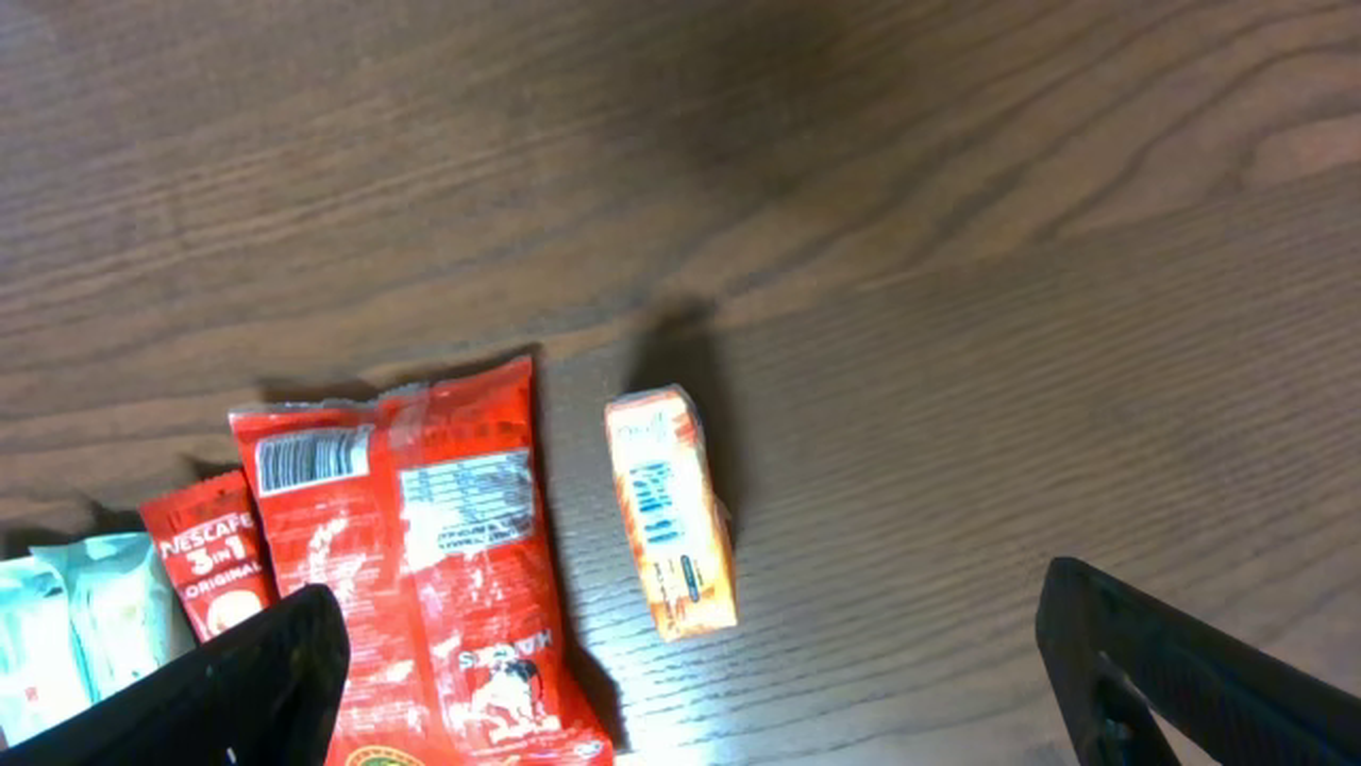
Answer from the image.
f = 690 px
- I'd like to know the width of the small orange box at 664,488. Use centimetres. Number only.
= 2.8
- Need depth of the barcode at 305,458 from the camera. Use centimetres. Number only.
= 23.7
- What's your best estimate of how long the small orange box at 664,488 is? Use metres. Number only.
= 0.076
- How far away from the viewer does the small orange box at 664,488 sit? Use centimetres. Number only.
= 20.8
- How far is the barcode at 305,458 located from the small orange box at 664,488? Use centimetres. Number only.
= 12.8
